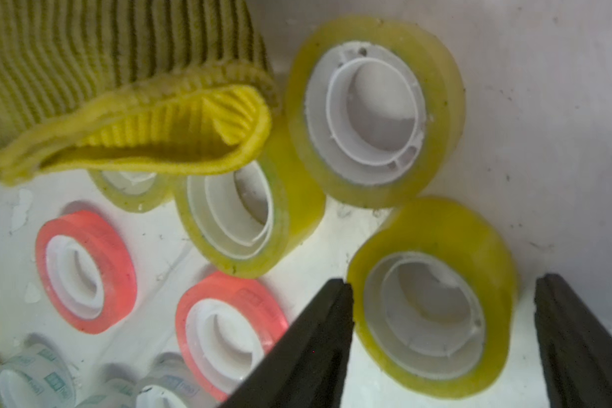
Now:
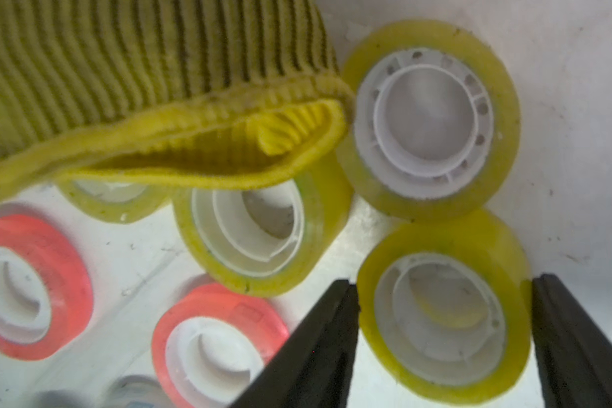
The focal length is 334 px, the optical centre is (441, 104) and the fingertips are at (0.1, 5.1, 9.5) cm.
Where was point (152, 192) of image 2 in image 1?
[158, 184]
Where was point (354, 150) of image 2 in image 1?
[309, 143]
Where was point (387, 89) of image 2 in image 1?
[338, 85]
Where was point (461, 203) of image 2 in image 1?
[404, 187]
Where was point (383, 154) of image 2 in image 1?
[338, 146]
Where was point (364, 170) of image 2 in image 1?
[319, 161]
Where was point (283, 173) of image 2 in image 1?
[237, 160]
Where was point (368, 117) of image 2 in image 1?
[322, 112]
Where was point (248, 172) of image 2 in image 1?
[209, 159]
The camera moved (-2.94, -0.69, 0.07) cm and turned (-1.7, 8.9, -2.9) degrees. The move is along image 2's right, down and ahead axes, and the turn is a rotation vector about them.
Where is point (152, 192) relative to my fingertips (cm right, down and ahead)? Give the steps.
Same point in image 1: (158, 184)
Lens distortion: small
Corrected for the turn = (158, 184) rotated by (1.7, -8.9, 2.9) degrees = (53, 168)
Disparity in x = 53 - 152 = -99 px
Pixels from centre = 53 - 441 = -388 px
Depth = (focal length · move right - pixels from centre · move ahead) / disparity = (334 · (-2.94) - (-388) · 0.07) / (-99) = (-981.96 - (-27.16)) / (-99) = -954.8 / (-99) = 9.6 cm
Right of the camera ≈ -8.4 cm
Down from the camera ≈ 2.4 cm
From the fingertips = (right, down, depth) - fingertips = (-8.4, 2.4, 9.6) - (0.1, 5.1, 9.5) = (-8.5, -2.7, 0.1) cm
Between the fingers? no
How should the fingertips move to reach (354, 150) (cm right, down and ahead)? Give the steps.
Same point in image 1: (309, 143)
Lens distortion: small
Corrected for the turn = (309, 143) rotated by (1.7, -8.9, 2.9) degrees = (243, 127)
Disparity in x = 243 - 354 = -111 px
Pixels from centre = 243 - 441 = -198 px
Depth = (focal length · move right - pixels from centre · move ahead) / disparity = (334 · (-2.94) - (-198) · 0.07) / (-111) = (-981.96 - (-13.86)) / (-111) = -968.1 / (-111) = 8.7 cm
Right of the camera = (x - centre x) · depth / focal length = (354 - 441) · 8.7 / 334 = -2.3 cm
Down from the camera = (y - centre y) · depth / focal length = (150 - 104) · 8.7 / 334 = 1.2 cm
From the fingertips = (right, down, depth) - fingertips = (-2.3, 1.2, 8.7) - (0.1, 5.1, 9.5) = (-2.4, -3.9, -0.8) cm
Between the fingers? no
